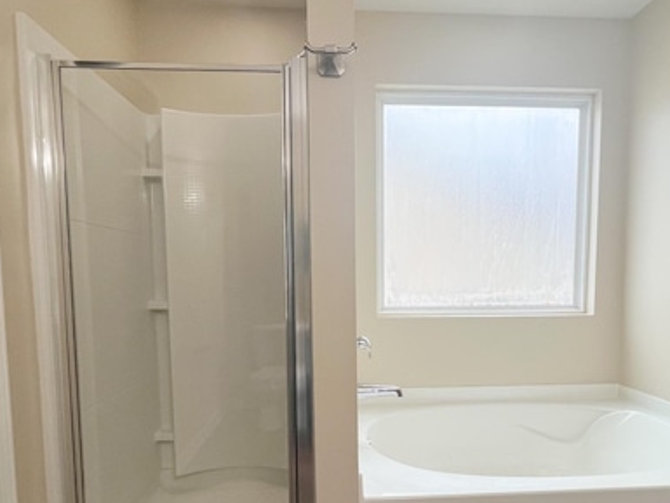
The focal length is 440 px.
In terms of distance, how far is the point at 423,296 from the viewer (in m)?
2.36

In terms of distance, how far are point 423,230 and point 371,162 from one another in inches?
17.5

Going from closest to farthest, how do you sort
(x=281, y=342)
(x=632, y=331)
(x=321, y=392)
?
(x=321, y=392) < (x=281, y=342) < (x=632, y=331)

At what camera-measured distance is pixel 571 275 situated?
2.36 meters

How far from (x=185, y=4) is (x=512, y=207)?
1895 mm

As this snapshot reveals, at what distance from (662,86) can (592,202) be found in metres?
0.59

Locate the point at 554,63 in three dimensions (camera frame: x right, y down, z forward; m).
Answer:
(1.13, -0.93, 2.34)

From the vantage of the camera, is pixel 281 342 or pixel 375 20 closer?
pixel 281 342

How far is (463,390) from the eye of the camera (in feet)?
7.30

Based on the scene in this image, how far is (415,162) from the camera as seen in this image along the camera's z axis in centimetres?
241

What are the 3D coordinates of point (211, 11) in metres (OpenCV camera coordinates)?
(-0.56, -1.10, 2.34)

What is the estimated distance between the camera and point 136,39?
236cm

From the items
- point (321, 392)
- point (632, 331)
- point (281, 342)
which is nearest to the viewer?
point (321, 392)

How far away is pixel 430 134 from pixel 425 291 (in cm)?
82

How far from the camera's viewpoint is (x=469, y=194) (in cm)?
241

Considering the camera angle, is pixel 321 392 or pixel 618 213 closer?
pixel 321 392

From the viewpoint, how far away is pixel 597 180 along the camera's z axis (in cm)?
232

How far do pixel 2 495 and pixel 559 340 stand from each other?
2.36 meters

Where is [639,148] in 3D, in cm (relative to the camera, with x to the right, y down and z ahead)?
(154, -50, 222)

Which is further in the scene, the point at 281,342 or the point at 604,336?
the point at 604,336

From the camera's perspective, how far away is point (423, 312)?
231 centimetres

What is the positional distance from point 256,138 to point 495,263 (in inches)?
53.9

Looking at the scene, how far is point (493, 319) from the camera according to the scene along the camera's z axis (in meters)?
2.26
